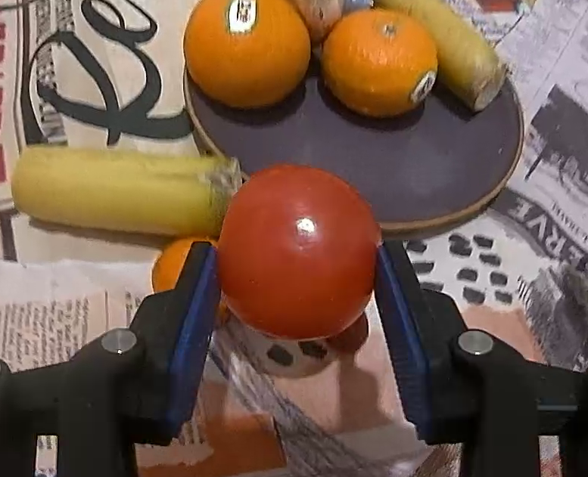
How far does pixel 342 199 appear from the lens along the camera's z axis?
11.8 centimetres

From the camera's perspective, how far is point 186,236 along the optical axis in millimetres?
187

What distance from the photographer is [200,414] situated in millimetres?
166

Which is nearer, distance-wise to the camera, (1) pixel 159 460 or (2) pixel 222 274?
(2) pixel 222 274

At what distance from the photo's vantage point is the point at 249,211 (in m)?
0.117

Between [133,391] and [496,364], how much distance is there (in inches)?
2.41

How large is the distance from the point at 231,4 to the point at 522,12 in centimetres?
27.0

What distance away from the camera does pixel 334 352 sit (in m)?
0.188

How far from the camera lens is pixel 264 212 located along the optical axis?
0.114 m

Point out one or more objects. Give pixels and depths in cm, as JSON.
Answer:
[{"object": "glossy red tomato", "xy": [297, 250], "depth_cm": 10.9}]

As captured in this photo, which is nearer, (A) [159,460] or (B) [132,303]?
(A) [159,460]

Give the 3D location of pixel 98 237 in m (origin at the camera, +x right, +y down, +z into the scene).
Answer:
(-0.091, 0.003, 0.204)

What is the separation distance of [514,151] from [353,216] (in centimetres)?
15.8

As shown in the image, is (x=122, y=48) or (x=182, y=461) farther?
(x=122, y=48)

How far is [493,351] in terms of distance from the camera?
0.077 meters

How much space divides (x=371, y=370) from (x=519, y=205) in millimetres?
122

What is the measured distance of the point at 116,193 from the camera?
17.8cm

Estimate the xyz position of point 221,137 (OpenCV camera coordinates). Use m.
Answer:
(-0.035, -0.048, 0.218)
